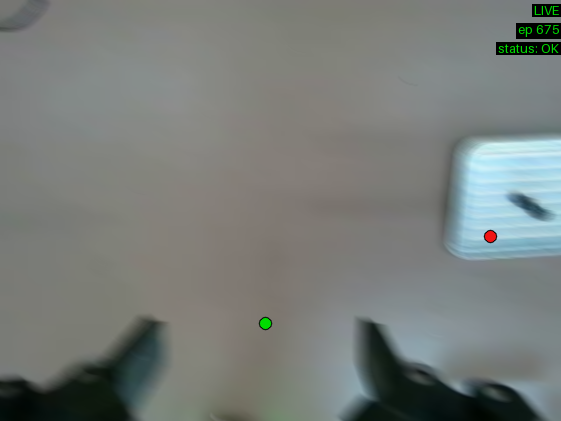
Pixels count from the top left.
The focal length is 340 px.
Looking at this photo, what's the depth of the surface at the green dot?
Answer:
approx. 61.8 cm
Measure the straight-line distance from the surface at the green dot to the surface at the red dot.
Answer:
approx. 42.3 cm
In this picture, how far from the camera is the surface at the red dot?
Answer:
approx. 58.2 cm
